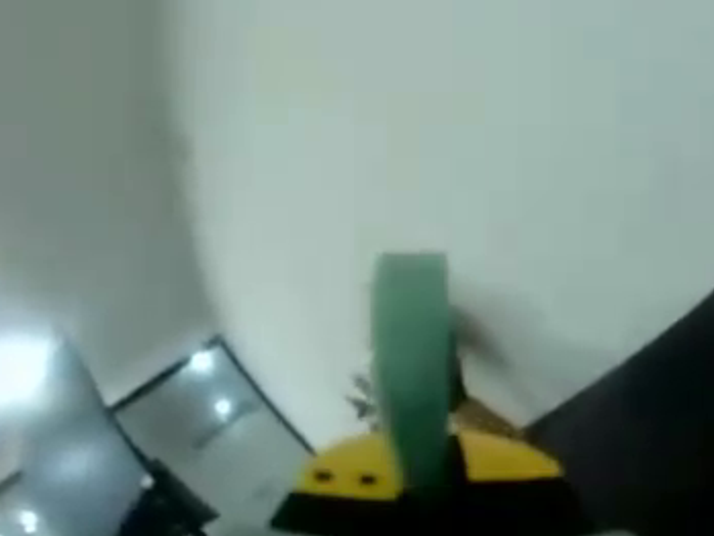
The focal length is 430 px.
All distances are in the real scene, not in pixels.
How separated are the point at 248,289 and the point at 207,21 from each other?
1091mm

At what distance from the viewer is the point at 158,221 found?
2.054 m

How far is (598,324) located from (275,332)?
1.445 metres

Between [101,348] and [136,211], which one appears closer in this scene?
[136,211]

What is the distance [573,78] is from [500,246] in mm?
286

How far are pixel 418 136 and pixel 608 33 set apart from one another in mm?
335

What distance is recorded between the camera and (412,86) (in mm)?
586

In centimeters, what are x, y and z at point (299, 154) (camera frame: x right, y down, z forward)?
(-13.2, -24.9, 93.0)

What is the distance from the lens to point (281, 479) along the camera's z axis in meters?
2.512

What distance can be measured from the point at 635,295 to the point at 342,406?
135.4 cm

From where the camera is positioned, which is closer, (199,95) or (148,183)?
(199,95)

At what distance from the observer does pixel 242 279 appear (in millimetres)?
1780

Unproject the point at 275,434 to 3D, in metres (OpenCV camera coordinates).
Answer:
(-0.573, 1.106, 2.680)

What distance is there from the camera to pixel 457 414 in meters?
0.706

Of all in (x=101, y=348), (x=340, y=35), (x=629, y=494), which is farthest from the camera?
(x=101, y=348)

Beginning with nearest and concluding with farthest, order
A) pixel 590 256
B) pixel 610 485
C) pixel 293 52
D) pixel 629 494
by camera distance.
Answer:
pixel 629 494, pixel 610 485, pixel 590 256, pixel 293 52

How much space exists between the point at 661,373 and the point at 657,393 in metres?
0.039

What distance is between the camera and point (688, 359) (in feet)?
1.087

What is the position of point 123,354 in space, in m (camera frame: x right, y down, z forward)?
(-1.497, 0.572, 2.405)

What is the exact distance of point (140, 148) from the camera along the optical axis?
5.682 feet

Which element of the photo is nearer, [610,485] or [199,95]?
[610,485]

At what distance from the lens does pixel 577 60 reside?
15.01 inches

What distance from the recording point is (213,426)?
8.742 ft
